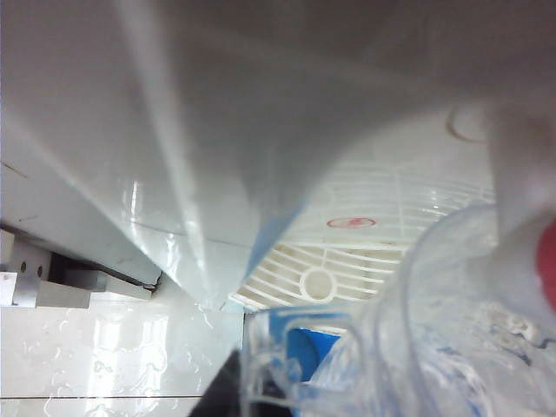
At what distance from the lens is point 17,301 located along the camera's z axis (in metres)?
0.272

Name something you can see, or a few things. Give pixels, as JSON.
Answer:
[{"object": "white drip grille", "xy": [347, 261]}]

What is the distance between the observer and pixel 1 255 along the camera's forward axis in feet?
0.866

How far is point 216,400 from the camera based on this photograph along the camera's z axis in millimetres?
80

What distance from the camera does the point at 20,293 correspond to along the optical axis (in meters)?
0.273
